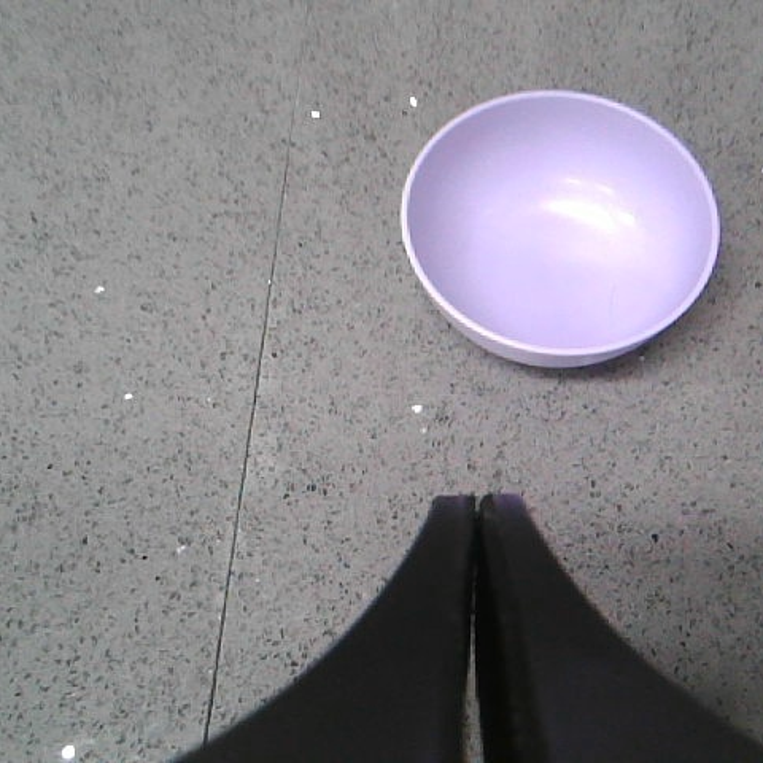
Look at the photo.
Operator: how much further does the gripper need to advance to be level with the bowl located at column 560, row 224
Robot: ~27.3 centimetres
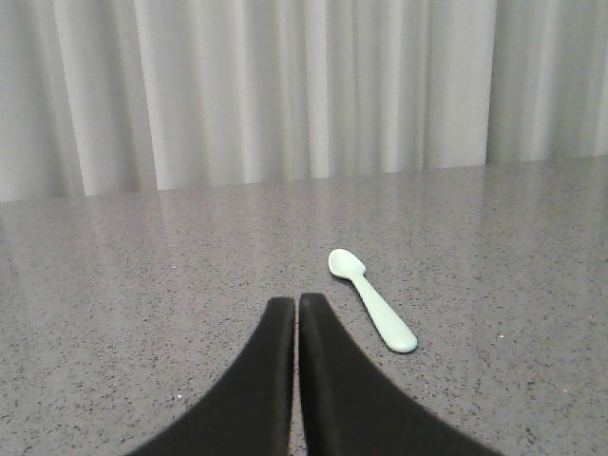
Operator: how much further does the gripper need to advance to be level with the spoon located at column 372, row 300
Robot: ~21.9 centimetres
